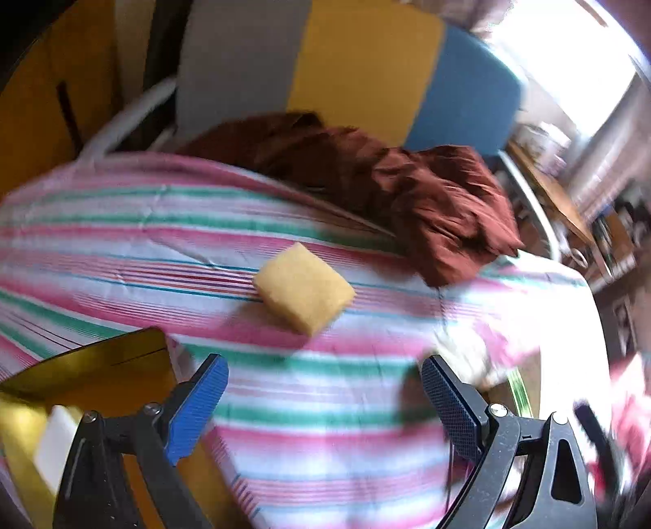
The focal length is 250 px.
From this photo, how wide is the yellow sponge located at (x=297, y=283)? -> 6.6 cm
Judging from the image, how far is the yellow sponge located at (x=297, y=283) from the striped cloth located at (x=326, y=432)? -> 12.2 cm
